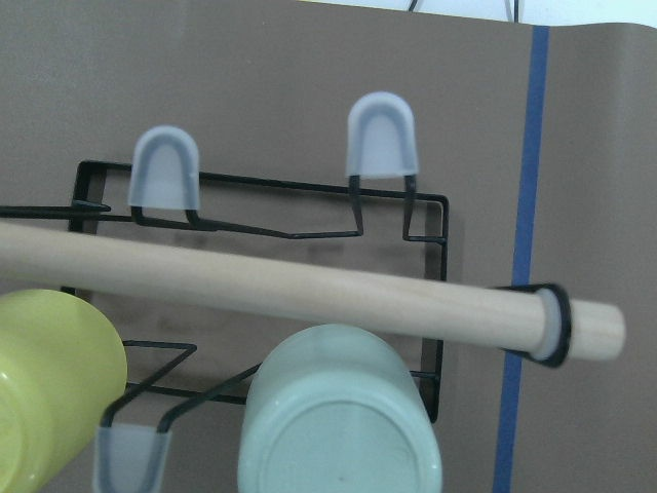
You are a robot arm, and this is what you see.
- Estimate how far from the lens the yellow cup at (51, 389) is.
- 14.9 cm
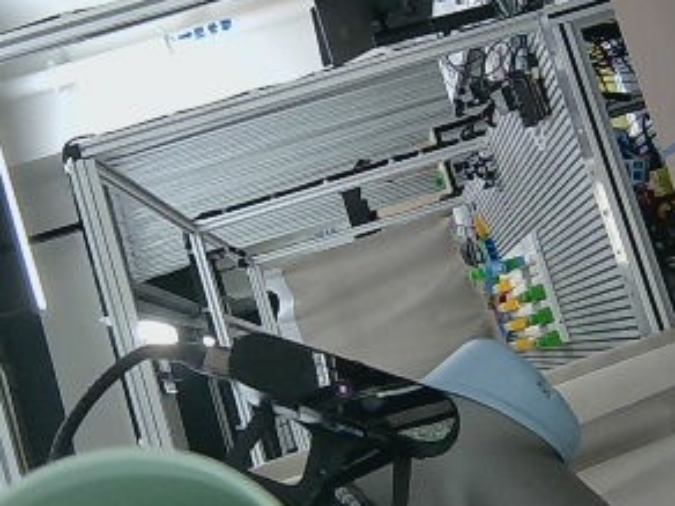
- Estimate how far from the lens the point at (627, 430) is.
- 186.1 cm
